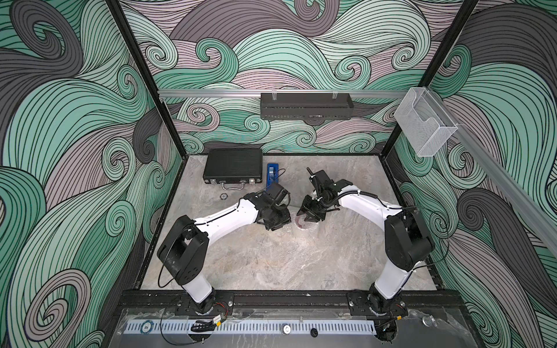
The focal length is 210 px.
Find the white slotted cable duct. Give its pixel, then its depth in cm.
(224, 327), 71.1 cm
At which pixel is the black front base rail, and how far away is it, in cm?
(134, 302), 76.3 cm
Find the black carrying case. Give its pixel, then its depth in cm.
(219, 167), 110.1 cm
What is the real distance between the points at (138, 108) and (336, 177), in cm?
98.2
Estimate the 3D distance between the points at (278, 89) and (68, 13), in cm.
70.9
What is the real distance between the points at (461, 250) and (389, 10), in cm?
90.9
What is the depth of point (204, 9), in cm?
75.1
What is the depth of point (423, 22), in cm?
77.3
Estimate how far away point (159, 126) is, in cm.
103.6
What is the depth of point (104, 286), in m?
0.696
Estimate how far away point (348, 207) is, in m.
0.624
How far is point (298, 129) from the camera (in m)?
1.137
